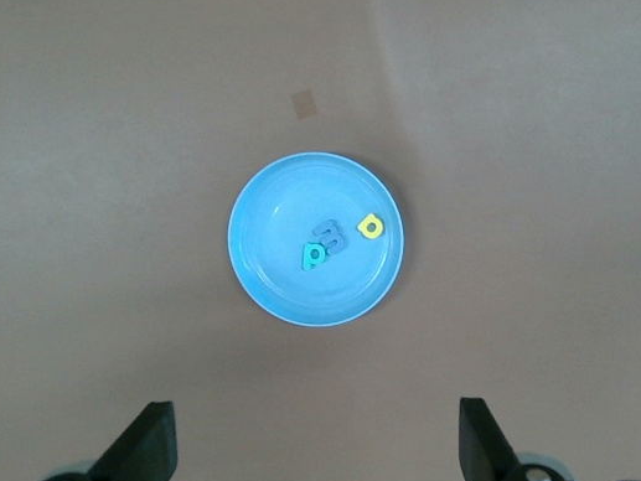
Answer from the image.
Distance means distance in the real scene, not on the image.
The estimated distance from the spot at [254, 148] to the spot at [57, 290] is 30.8 centimeters.
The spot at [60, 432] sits 64.7 centimeters from the camera.
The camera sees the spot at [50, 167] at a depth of 59.4 centimeters.
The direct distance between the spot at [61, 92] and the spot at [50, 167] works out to 9.1 centimeters.
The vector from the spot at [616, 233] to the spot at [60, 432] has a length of 73.0 centimeters.
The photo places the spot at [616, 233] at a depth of 52.1 centimeters.
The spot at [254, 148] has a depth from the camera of 55.9 centimeters.
